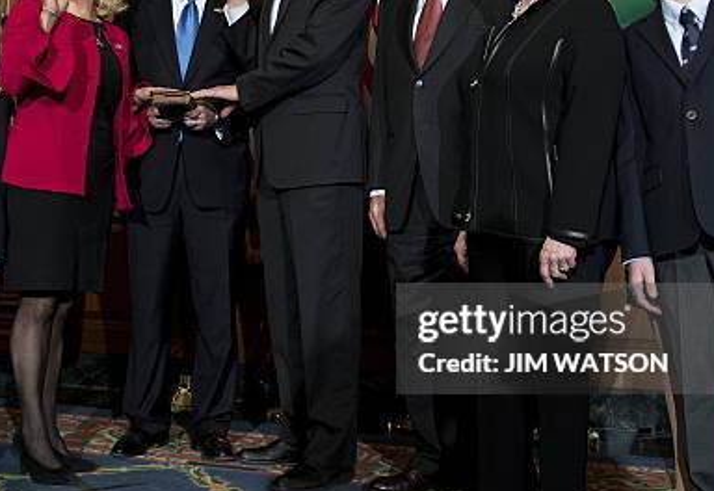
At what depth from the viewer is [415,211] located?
2.52m

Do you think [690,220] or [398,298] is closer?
[690,220]

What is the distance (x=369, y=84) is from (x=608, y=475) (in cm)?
162

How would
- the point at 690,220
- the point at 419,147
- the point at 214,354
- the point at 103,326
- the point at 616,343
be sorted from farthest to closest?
the point at 103,326 → the point at 616,343 → the point at 214,354 → the point at 419,147 → the point at 690,220

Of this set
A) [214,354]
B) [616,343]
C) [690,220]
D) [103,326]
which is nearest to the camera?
[690,220]

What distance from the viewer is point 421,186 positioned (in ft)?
8.23

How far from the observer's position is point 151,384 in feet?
9.88

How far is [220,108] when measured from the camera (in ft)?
9.81

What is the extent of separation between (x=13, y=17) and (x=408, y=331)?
141cm

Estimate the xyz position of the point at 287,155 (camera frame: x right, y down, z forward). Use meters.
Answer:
(-0.21, -0.27, 2.68)

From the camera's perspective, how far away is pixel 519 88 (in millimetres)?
2047

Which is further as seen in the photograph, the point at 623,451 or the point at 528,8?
the point at 623,451

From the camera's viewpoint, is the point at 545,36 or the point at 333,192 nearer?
the point at 545,36

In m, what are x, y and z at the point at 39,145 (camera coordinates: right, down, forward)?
(-0.87, -0.27, 2.47)

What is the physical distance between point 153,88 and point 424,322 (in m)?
1.14

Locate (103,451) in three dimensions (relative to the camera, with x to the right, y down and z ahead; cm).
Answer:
(-83, 67, 297)

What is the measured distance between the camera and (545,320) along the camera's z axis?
2107 millimetres

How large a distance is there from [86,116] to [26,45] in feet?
0.87

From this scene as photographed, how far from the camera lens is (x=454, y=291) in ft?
8.14

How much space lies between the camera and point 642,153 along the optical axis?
79.7 inches

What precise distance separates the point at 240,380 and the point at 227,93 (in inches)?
62.6

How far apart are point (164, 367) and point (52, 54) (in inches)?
44.0

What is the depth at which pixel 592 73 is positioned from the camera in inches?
77.5
